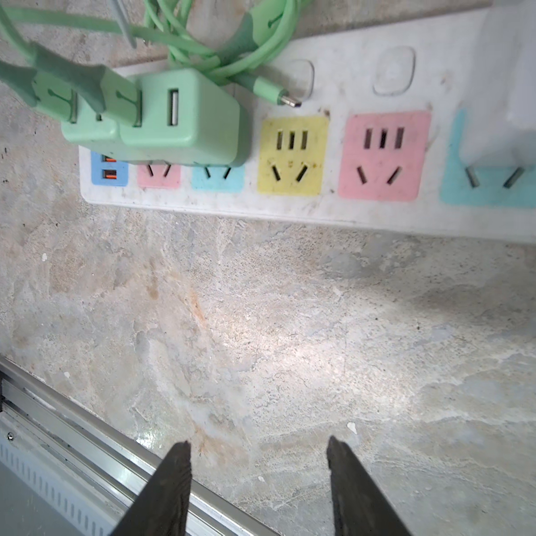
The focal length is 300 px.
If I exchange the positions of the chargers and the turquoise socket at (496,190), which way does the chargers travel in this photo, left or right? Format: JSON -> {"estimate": "right"}
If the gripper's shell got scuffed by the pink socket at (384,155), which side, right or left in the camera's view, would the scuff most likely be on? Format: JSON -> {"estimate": "right"}
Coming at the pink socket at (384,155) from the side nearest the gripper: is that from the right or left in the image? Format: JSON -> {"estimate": "left"}
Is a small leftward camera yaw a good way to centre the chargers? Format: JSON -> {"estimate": "yes"}
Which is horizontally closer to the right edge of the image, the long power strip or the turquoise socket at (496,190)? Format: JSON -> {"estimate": "the turquoise socket"}
